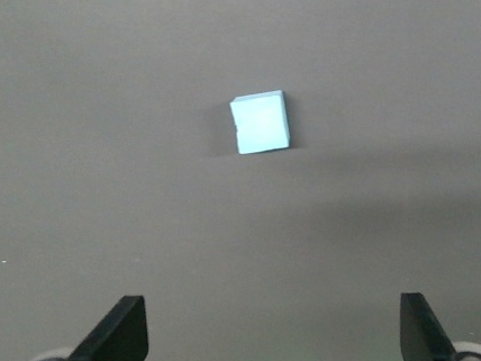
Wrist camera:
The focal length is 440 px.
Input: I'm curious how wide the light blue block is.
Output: 5.8 cm
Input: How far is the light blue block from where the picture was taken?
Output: 51.0 cm
